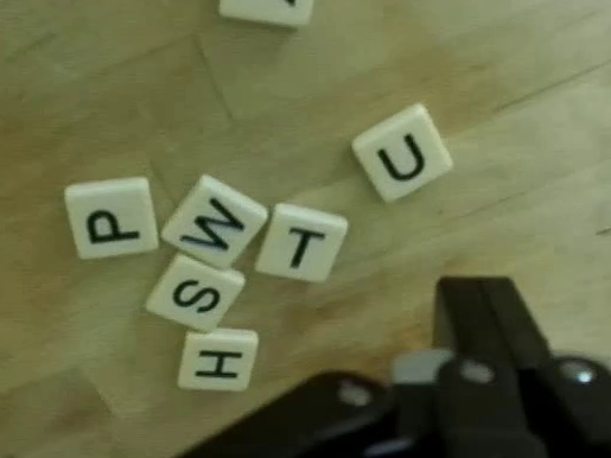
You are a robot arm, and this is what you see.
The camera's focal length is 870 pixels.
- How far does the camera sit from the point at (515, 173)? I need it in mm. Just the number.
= 215
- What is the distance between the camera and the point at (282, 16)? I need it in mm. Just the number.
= 180
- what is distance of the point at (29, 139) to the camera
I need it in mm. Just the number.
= 191
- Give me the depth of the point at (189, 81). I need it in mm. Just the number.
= 189
